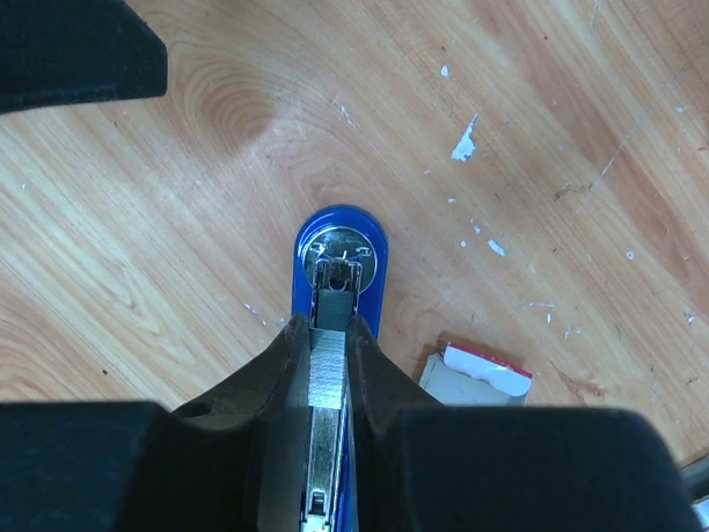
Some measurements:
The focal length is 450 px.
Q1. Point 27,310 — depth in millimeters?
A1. 189

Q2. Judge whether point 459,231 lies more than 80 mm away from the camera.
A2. yes

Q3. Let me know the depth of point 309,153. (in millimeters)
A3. 174

